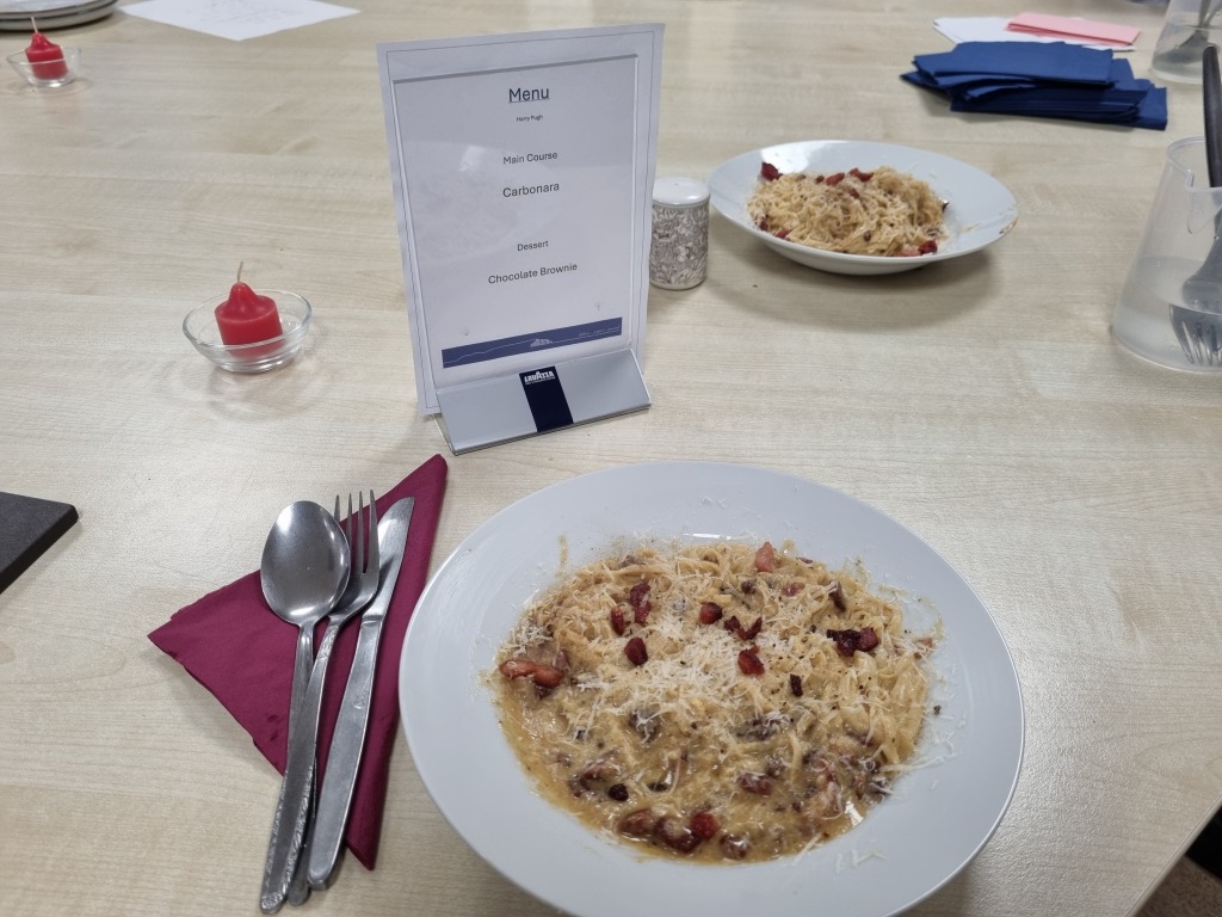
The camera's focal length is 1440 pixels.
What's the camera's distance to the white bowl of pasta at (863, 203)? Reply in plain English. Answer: Looks like 1.061 m.
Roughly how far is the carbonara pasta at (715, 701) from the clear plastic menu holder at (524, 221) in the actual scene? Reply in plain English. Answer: Just about 0.310 m.
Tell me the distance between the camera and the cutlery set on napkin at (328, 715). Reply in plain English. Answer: Depth: 0.675 m.
